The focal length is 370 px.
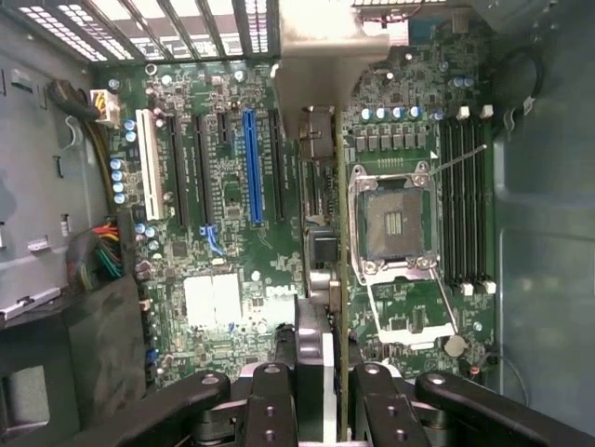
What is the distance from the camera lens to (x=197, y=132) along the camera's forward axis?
0.288 meters

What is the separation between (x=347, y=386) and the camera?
0.110 m

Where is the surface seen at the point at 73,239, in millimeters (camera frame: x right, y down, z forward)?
(-150, 8, 244)

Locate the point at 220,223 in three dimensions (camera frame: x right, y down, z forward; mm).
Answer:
(-63, -4, 306)

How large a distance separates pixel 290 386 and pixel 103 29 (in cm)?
24.3

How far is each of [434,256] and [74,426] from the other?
0.924ft

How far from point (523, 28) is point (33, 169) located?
13.01 inches

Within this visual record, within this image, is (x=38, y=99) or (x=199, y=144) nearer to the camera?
(x=38, y=99)

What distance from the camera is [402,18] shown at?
271mm

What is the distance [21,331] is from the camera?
0.578 feet

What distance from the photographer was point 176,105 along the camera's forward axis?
11.63 inches

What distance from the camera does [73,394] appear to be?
19.4 cm

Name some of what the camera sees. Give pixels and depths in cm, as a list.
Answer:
- green board [223,185]: 30.3 cm
- square chip socket [395,223]: 31.4 cm
- gpu [318,140]: 12.2 cm

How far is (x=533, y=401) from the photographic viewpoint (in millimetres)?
288

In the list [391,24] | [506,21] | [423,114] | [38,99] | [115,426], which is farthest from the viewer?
[423,114]

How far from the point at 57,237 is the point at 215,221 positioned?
113 mm

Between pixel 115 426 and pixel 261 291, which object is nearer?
pixel 115 426

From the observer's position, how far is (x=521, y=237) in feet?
0.949
